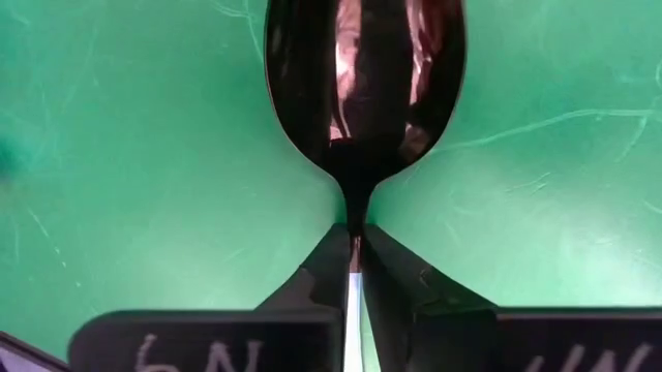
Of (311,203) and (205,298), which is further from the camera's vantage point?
(205,298)

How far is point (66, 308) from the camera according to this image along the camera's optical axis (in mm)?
145

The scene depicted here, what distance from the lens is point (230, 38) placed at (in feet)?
0.28

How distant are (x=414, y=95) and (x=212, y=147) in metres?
0.06

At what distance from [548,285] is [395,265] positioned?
0.216 feet

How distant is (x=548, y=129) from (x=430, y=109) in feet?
0.10

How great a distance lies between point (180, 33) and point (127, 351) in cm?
8.0

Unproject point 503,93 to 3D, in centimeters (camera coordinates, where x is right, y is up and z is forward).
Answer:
(4.5, 2.3, 8.6)

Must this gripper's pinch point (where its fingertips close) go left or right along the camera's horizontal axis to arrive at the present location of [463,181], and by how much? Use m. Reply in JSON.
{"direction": "right", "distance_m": 0.029}

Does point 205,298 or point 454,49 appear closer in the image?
point 454,49

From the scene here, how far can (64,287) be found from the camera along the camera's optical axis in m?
0.14

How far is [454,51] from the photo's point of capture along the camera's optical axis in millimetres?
84

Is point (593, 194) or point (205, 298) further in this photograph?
point (205, 298)

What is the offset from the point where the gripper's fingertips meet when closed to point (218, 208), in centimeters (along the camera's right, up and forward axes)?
(-4.6, 1.1, 0.0)

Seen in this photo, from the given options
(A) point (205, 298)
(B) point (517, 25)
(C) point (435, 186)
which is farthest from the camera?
(A) point (205, 298)

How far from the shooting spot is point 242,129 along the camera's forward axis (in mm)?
97

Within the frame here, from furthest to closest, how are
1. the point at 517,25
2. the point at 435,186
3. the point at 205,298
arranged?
1. the point at 205,298
2. the point at 435,186
3. the point at 517,25

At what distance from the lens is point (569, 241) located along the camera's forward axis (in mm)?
100

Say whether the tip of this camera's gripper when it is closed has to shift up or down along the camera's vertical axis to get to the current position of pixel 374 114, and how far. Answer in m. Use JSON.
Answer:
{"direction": "up", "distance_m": 0.038}

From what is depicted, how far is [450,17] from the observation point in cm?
8.1

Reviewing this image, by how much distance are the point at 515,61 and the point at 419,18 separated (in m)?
0.03

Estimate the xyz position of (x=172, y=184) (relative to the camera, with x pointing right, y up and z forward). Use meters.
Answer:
(-0.050, 0.000, 0.108)

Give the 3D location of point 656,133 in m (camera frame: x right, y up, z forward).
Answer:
(0.083, 0.013, 0.085)

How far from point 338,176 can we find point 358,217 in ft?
0.05

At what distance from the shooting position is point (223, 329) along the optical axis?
0.03 meters

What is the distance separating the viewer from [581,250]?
0.10m

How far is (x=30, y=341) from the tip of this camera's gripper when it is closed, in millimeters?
172
